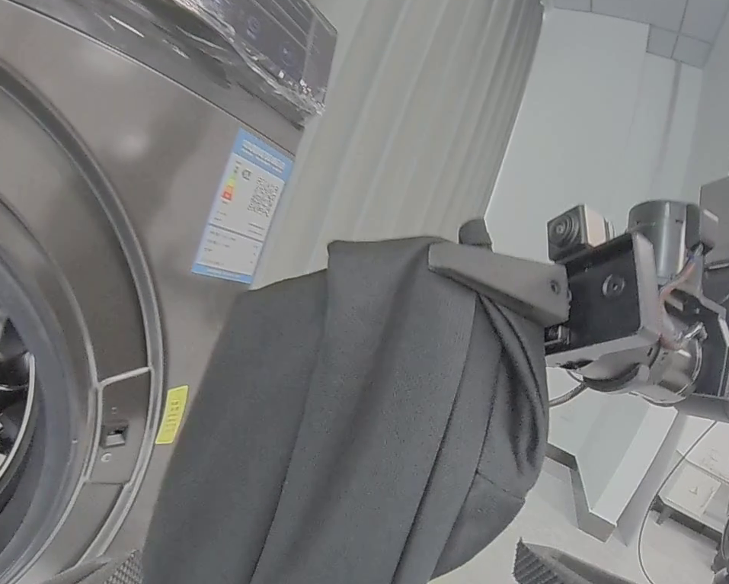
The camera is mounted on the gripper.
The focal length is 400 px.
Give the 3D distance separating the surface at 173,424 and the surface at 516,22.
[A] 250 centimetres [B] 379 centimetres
[A]
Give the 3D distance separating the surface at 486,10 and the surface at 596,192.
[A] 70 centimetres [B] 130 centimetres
[B]
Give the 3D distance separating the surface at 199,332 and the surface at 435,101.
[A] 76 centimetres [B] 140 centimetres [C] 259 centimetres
[B]
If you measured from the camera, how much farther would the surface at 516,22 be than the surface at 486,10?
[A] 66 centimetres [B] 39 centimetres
[B]
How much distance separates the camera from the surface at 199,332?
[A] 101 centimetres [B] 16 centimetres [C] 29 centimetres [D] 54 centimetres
[C]
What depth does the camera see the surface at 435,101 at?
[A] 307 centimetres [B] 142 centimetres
[B]
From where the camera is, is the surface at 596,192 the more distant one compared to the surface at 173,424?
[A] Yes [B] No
[A]
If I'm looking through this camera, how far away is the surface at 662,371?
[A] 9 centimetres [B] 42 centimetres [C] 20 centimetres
[C]
